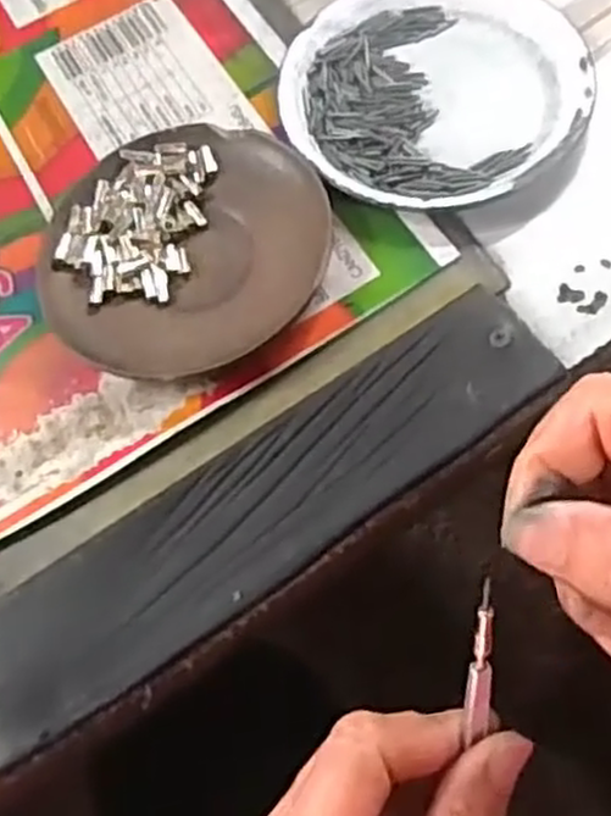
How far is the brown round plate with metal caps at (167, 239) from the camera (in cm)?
35.6
